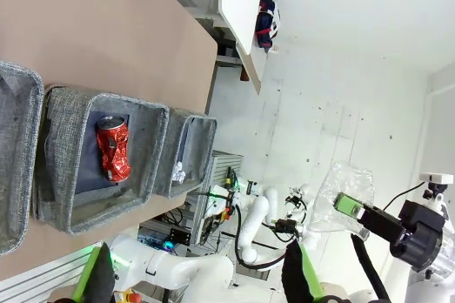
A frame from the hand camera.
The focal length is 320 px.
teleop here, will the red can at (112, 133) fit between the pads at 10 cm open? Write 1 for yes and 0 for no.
1

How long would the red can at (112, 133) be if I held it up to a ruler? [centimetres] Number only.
12.8

